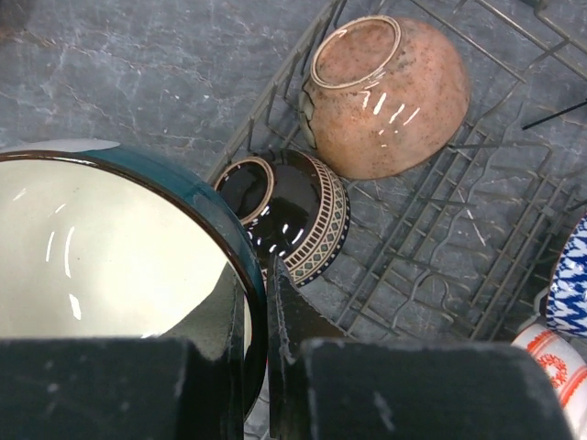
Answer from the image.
Q: is point (85,203) nearer to camera compared to the red-white patterned bowl at pixel (561,371)
Return a boolean.
A: true
Q: So which is further, point (216,127) or the dark striped bowl at pixel (293,206)? Tell me briefly.
A: Farther: point (216,127)
Q: At what distance from the camera does point (405,205) appear? Tell me briefly.
A: Around 38.1 cm.
Q: Tell me the distance between the camera and point (365,320). Answer in a sentence.
A: That's 36.7 cm.
Q: What depth would a depth sensor at the camera report for point (0,42)? Answer in a sentence.
A: It's roughly 32.7 cm from the lens.
